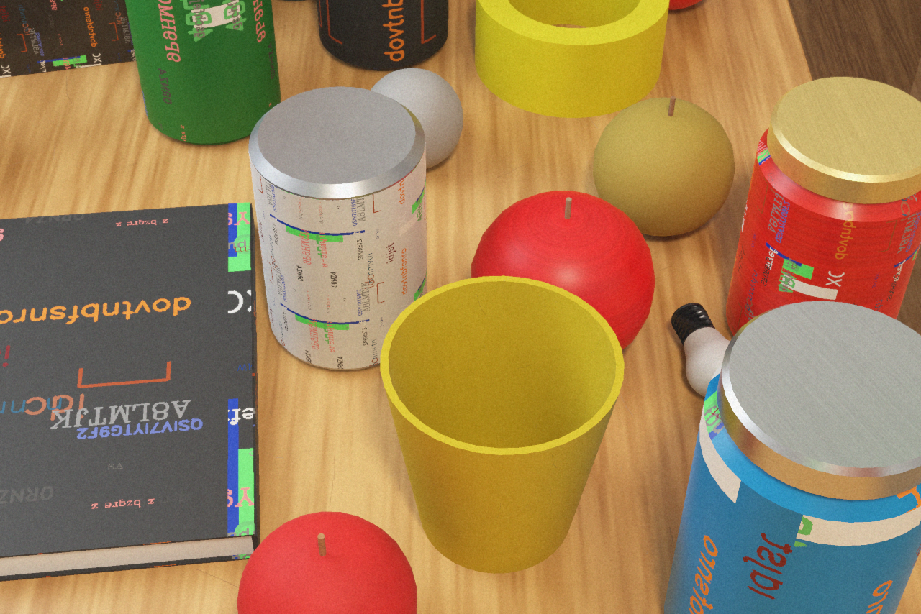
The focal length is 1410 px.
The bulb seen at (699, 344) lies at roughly 62.7 centimeters from the camera.
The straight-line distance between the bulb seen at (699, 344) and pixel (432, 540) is 15.1 centimeters.
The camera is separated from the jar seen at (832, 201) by 57.0 centimeters.
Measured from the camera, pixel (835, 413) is 43.6 centimeters away.
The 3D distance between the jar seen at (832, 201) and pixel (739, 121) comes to 21.7 centimeters.
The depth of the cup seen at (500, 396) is 58.9 centimeters.
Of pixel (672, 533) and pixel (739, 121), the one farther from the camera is pixel (739, 121).
